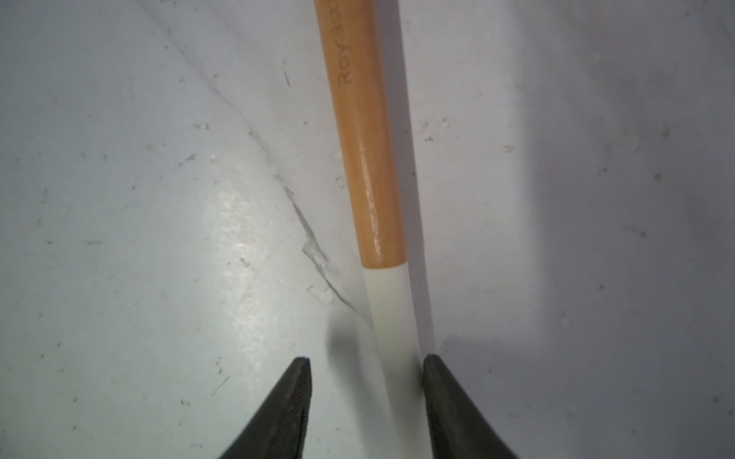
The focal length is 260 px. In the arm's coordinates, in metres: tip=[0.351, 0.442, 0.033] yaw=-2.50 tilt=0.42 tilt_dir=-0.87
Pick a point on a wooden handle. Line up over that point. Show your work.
Wooden handle: pixel (345, 18)
Going straight down, the gripper lands at: (365, 350)
Gap right in the image: about -0.006 m
Gap up in the image: about 0.112 m
Image right, in the arm's axes = (cos(yaw), sin(yaw)) = (cos(-2.50), sin(-2.50)) = (-0.801, -0.598)
Image up, in the arm's axes = (-sin(yaw), cos(yaw)) = (0.598, -0.801)
Move = gap right * image right + gap up * image up = -0.006 * (-0.801, -0.598) + 0.112 * (0.598, -0.801) = (0.072, -0.086) m
Target = tip + move = (0.351, 0.442) + (0.072, -0.086) = (0.423, 0.356) m
Length of the move = sqrt(0.072^2 + (-0.086)^2) = 0.112 m
Lined up to begin with (within 0.02 m)? 0.112 >= 0.02, so no
